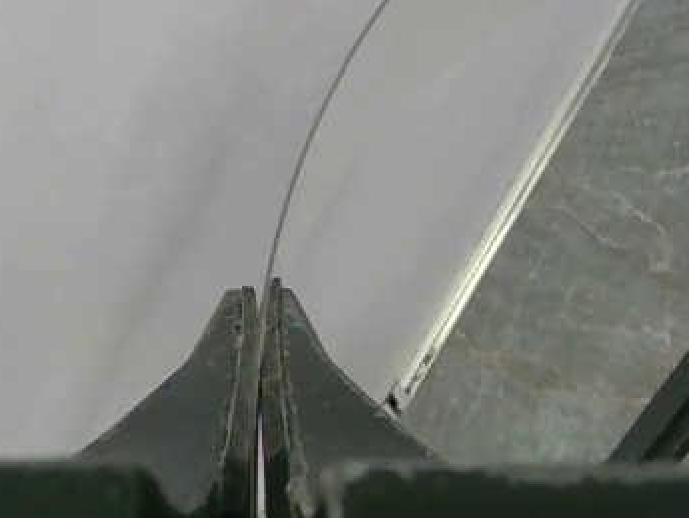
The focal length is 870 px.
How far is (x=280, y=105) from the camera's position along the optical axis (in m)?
0.567

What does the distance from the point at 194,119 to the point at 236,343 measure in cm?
45.9

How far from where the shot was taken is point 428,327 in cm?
63.6

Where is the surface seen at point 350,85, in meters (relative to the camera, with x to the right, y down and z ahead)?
(0.003, -0.116, 0.574)

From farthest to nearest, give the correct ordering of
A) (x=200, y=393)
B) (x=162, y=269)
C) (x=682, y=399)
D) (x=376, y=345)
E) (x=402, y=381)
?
(x=376, y=345)
(x=402, y=381)
(x=162, y=269)
(x=682, y=399)
(x=200, y=393)

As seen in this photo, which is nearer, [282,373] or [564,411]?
[282,373]

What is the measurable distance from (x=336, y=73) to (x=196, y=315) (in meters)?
0.198

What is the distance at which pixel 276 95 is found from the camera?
0.563m

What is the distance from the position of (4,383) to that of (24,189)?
147 millimetres

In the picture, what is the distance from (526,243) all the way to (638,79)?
117 mm

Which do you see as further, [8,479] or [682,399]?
[682,399]

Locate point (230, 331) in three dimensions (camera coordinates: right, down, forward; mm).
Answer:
(-16, 10, 118)

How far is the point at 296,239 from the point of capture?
61.4 centimetres

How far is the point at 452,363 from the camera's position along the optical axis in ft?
1.891

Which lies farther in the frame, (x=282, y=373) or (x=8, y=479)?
(x=282, y=373)

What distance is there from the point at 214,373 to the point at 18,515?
0.069m

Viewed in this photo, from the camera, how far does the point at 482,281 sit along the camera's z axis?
0.575m

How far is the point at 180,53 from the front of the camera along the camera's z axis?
531 mm

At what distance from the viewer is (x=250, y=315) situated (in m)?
0.127

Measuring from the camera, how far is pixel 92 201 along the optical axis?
55.5cm

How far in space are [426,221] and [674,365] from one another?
0.241m

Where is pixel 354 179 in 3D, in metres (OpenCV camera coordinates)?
(0.006, -0.056, 0.607)

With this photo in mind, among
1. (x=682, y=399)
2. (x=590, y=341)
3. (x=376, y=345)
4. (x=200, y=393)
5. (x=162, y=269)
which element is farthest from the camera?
(x=376, y=345)
